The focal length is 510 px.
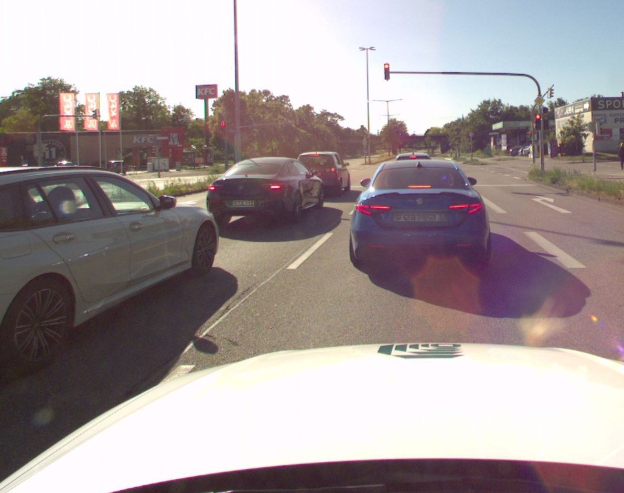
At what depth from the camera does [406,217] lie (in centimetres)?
623

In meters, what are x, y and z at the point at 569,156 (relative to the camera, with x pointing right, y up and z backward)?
(27.25, 8.95, -49.09)

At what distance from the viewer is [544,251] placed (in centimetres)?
725

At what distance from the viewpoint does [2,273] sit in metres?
3.95

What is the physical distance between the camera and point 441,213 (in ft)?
19.9

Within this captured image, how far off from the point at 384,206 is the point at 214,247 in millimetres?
2402

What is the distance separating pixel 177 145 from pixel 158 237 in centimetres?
8038

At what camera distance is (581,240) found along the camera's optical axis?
26.2 ft

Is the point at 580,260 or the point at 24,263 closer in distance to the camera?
the point at 24,263

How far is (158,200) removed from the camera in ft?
19.8

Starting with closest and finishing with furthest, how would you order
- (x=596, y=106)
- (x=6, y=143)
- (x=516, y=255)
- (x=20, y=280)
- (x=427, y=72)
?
(x=20, y=280) < (x=516, y=255) < (x=427, y=72) < (x=596, y=106) < (x=6, y=143)

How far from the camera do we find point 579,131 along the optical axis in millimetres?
47668

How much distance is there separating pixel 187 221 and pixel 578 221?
7.92m

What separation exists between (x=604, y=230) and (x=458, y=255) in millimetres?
4659

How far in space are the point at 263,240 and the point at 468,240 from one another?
4365 millimetres

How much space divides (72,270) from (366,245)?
305 centimetres

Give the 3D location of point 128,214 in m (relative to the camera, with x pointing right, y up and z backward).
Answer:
(-1.73, 0.35, -5.48)

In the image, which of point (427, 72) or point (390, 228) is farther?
point (427, 72)

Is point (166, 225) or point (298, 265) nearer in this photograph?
point (166, 225)

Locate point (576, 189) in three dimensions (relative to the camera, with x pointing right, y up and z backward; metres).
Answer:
(9.30, 1.85, -16.50)

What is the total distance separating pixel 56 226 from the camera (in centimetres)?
449

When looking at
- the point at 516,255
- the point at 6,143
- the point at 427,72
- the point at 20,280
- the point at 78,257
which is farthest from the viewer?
the point at 6,143

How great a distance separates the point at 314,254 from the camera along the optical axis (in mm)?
7974
